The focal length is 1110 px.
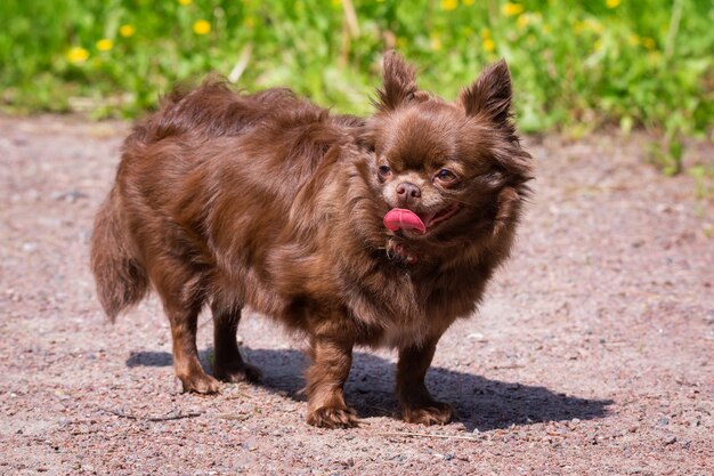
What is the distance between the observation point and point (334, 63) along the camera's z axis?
35.9ft

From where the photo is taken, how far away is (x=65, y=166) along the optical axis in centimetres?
994

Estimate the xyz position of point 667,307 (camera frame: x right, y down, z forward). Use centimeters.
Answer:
(182, 41, 653)

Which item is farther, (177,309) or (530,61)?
(530,61)

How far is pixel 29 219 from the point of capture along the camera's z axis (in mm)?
8398

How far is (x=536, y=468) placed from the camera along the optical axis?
13.9 ft

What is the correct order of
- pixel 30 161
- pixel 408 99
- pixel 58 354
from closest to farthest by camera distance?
1. pixel 408 99
2. pixel 58 354
3. pixel 30 161

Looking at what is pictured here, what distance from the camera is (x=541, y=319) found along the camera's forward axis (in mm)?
6406

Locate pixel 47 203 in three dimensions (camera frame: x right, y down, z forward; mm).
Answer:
(-2461, -272, 8859)

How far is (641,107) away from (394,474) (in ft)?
22.4

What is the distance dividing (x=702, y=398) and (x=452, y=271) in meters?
1.44

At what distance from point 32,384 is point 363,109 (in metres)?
5.64

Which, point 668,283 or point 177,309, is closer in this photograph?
point 177,309

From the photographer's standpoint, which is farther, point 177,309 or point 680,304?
point 680,304

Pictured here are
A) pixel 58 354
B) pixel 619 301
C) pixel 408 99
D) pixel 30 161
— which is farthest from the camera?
pixel 30 161

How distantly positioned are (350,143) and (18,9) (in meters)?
9.37

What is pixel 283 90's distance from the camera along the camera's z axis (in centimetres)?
543

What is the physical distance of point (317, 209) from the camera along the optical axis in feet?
15.3

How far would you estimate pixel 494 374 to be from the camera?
558 cm

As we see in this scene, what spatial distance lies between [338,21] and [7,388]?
684cm

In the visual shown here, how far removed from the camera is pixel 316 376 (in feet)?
15.6

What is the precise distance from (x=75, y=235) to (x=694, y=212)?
4.61m

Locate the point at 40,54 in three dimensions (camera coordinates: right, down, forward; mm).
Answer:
(-3566, -2069, 12562)
